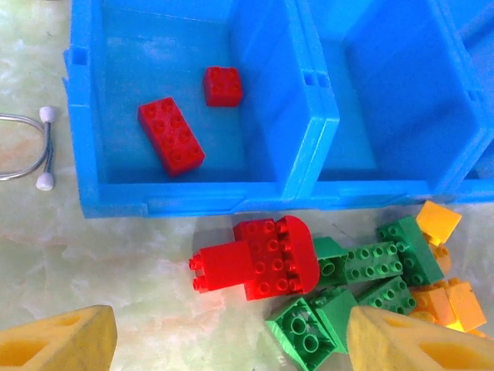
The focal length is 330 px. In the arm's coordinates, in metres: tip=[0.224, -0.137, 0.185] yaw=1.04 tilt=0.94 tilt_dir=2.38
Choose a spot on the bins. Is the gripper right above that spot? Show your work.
Bins: at (202, 200)
Spot straight below the gripper: (162, 320)
Gap right in the picture ≈ 0.015 m
Gap up in the picture ≈ 0.081 m
Picture right, in the arm's axes = (cos(yaw), sin(yaw)) = (cos(1.04), sin(1.04)) = (0.506, 0.862)
Picture up, in the arm's axes = (-sin(yaw), cos(yaw)) = (-0.862, 0.506)
Move = gap right * picture right + gap up * picture up = 0.015 * (0.506, 0.862) + 0.081 * (-0.862, 0.506) = (-0.062, 0.054) m
Target = tip + move = (0.224, -0.137) + (-0.062, 0.054) = (0.162, -0.083) m
Length of the move = sqrt((-0.062)^2 + 0.054^2) = 0.082 m
Lined up (within 0.02 m)? 0.082 >= 0.02, so no
